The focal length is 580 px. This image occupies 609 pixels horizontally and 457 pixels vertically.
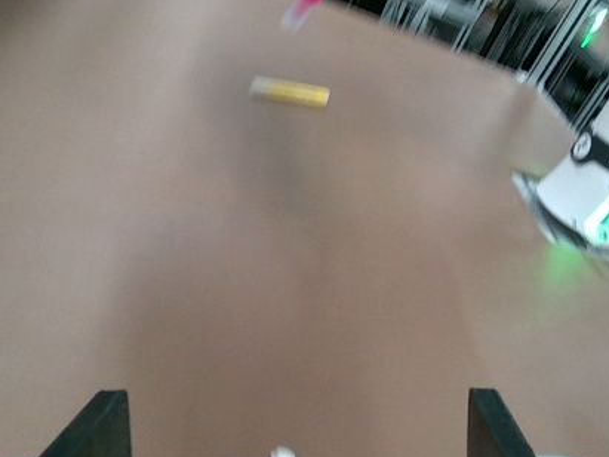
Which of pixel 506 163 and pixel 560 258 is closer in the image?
pixel 560 258

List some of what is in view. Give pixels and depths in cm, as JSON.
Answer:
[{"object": "yellow pen", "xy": [291, 92], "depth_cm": 90.3}]

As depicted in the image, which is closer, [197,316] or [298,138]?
[197,316]

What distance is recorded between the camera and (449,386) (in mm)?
555

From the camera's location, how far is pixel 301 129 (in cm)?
83.7

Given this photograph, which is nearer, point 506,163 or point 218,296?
point 218,296

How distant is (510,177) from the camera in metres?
0.979

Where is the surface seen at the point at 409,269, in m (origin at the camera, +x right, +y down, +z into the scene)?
(0.124, 0.047, 0.672)

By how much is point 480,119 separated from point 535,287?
0.510m

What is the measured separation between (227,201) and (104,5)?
0.491 meters

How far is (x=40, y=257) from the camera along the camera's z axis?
0.500 metres

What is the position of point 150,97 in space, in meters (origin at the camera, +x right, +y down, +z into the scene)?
(-0.202, -0.173, 0.755)

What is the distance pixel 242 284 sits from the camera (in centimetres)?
56.2

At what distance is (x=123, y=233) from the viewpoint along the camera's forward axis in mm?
555

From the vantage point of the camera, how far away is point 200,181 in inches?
25.86

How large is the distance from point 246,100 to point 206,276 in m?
0.376

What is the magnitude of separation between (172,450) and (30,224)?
0.242 m

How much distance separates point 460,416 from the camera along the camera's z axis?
1.749ft
